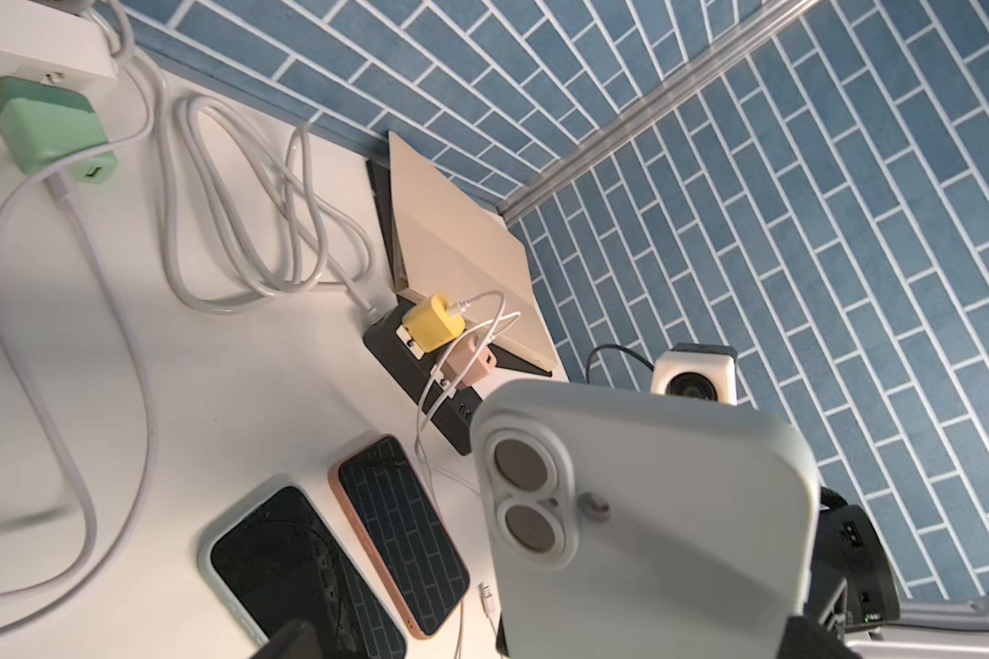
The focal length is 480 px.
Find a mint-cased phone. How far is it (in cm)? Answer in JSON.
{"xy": [302, 600], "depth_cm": 30.7}
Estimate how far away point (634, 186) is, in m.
0.820
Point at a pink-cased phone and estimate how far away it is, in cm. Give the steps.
Location: (402, 532)
Edge pixels: (360, 452), (448, 617)
Span in the image = sqrt((448 - 360)^2 + (617 - 452)^2) = 187 px
Actual span ≈ 14.4 cm
Depth = focal length * actual span / span in the image = 480 * 14.4 / 187 = 37.0 cm
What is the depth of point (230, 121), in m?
0.414
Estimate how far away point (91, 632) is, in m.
0.229
